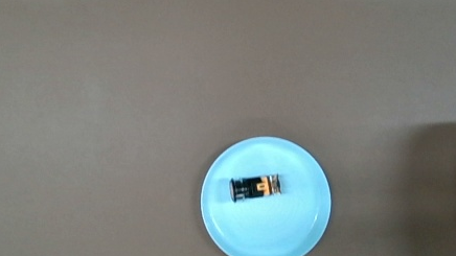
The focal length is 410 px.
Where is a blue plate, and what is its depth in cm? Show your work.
Location: (271, 231)
Endpoints: (201, 202), (329, 202)
Apparent size = 329 - 201 = 128 px
Physical size ≈ 18.5 cm
Depth = focal length * physical size / apparent size = 410 * 18.5 / 128 = 59.3 cm
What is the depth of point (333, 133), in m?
0.60
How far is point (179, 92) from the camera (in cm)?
61.1
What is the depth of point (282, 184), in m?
0.59
